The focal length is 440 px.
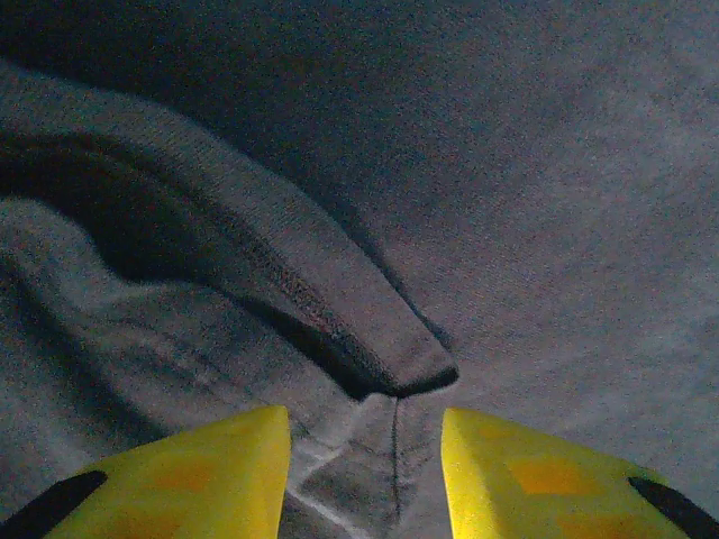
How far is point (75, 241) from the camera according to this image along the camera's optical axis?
93 mm

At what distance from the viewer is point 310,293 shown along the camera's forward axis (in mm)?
119

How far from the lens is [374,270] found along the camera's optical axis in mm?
122

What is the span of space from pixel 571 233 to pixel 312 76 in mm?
90

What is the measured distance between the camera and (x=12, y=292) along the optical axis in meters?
0.096

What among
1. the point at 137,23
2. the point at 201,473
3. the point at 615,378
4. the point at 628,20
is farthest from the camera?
the point at 615,378

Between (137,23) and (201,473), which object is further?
(137,23)

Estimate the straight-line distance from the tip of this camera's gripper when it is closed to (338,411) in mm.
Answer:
36

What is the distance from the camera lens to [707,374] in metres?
0.175

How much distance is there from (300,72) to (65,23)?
48 mm

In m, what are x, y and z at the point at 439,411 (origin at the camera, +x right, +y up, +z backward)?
(0.027, -0.047, -0.144)

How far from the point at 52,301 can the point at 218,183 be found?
0.046 meters

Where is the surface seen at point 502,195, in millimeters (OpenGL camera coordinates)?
(41, 21, -125)

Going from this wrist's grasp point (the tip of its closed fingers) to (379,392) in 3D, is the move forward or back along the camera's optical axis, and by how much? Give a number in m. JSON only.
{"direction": "forward", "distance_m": 0.041}

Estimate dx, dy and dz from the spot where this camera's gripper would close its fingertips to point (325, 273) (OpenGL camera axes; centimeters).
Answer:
(-1.1, 3.3, -2.6)

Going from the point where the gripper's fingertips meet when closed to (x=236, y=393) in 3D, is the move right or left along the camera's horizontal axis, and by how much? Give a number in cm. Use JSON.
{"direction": "left", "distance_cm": 3.5}

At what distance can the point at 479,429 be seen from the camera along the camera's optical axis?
0.256 feet

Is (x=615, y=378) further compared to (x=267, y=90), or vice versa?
(x=615, y=378)

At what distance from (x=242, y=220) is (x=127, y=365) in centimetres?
4.7

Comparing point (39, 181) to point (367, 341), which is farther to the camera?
point (367, 341)

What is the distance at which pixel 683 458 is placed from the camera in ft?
0.620

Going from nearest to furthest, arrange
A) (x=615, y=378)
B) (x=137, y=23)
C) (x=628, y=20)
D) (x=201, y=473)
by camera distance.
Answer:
(x=201, y=473) → (x=137, y=23) → (x=628, y=20) → (x=615, y=378)

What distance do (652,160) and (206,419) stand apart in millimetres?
153

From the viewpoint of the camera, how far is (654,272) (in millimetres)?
150

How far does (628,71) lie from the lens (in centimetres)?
12.3

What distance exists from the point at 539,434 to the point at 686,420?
0.500ft

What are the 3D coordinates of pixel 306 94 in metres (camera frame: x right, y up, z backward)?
(-0.013, 0.041, -0.103)
